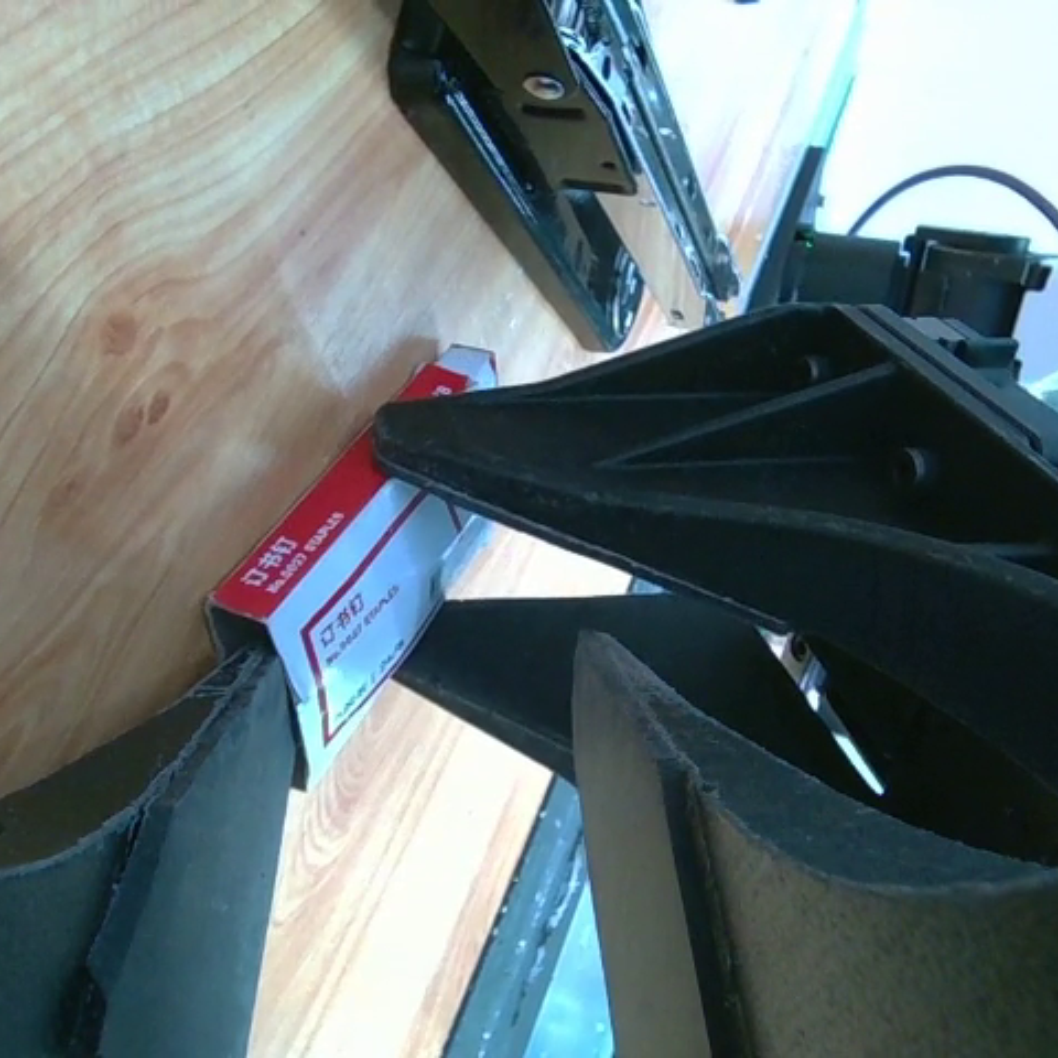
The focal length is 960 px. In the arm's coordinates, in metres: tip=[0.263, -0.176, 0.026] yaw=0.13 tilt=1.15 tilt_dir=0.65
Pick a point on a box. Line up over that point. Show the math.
Box: at (331, 596)
Going straight down, the gripper lands at: (304, 613)
Offset right in the picture ≈ -0.009 m (measured parallel to the ground, though from here the point appears right of the landing spot)
Offset up in the picture ≈ 0.009 m
Picture right, in the arm's axes = (cos(yaw), sin(yaw)) = (cos(0.13), sin(0.13)) = (0.992, 0.130)
Picture up, in the arm's axes = (-sin(yaw), cos(yaw)) = (-0.130, 0.992)
Move = offset right * picture right + offset up * picture up = -0.009 * (0.992, 0.130) + 0.009 * (-0.130, 0.992) = (-0.010, 0.008) m
Goal = tip + move = (0.263, -0.176) + (-0.010, 0.008) = (0.253, -0.168) m
Length of the move = sqrt((-0.010)^2 + 0.008^2) = 0.013 m
Lined up already (within 0.02 m)? 0.013 < 0.02, so yes
